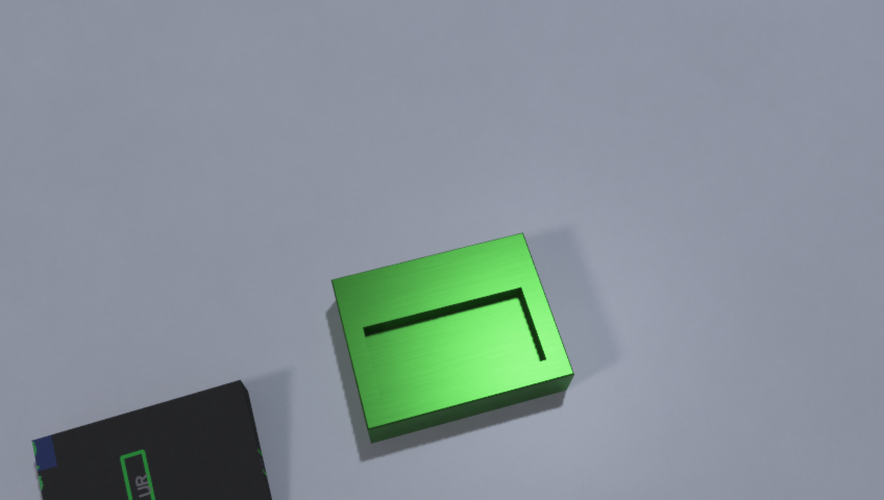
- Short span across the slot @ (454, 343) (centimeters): 2.6
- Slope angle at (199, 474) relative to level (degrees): 12
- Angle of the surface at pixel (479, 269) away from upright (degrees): 90
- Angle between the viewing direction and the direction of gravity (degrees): 26
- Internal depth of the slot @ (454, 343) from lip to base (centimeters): 0.6
